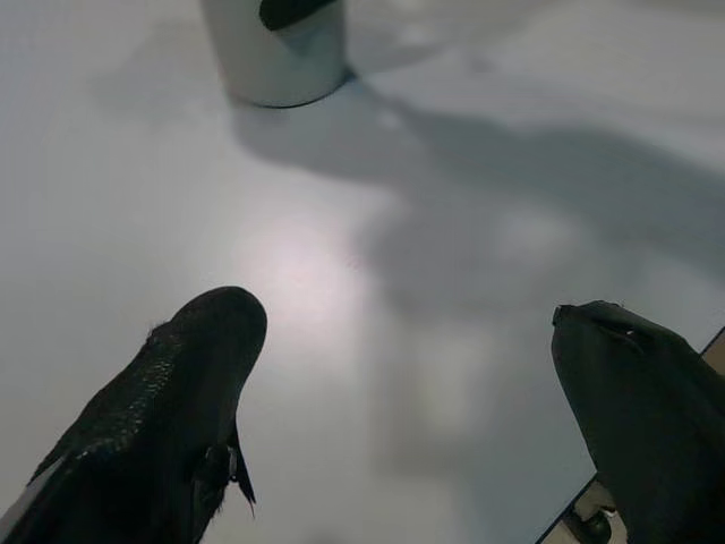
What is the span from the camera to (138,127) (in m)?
0.247

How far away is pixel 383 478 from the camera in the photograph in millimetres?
164

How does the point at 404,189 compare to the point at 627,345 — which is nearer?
the point at 627,345

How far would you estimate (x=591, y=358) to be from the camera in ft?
0.280

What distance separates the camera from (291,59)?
0.240 m

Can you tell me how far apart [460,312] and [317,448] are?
0.079 meters

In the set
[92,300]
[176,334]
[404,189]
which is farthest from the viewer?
[404,189]

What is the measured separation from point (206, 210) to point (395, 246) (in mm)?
92

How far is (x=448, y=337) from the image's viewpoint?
19.1cm

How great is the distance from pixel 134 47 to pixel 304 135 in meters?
0.129

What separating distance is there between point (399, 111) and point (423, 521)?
199 millimetres

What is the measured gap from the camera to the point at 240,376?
0.295 ft

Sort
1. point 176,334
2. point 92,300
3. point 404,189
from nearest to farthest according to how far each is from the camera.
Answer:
point 176,334
point 92,300
point 404,189

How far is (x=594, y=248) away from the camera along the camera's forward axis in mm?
212

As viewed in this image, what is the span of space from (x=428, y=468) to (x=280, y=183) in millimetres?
146

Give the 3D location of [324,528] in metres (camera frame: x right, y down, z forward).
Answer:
(-0.014, 0.085, 0.153)

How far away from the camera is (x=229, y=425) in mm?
84

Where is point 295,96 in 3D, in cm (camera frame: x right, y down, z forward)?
(-3.9, -9.8, 25.8)

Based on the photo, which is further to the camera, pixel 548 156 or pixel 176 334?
pixel 548 156

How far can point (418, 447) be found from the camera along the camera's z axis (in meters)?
0.170

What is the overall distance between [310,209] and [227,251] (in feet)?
0.143

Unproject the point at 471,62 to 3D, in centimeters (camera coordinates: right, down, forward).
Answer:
(6.3, -12.5, 27.6)

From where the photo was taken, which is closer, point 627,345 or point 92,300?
point 627,345
